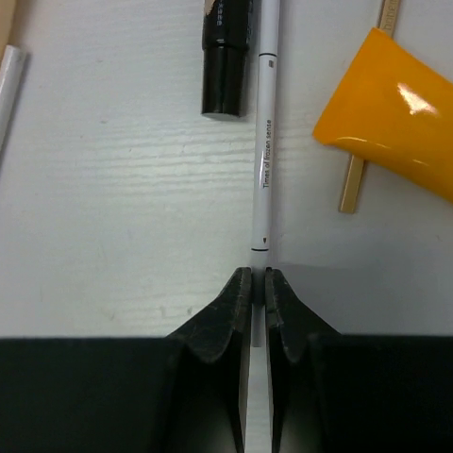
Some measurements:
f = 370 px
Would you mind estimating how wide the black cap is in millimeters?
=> 15
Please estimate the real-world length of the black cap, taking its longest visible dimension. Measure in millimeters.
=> 25
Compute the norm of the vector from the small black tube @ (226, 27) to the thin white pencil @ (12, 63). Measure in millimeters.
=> 95
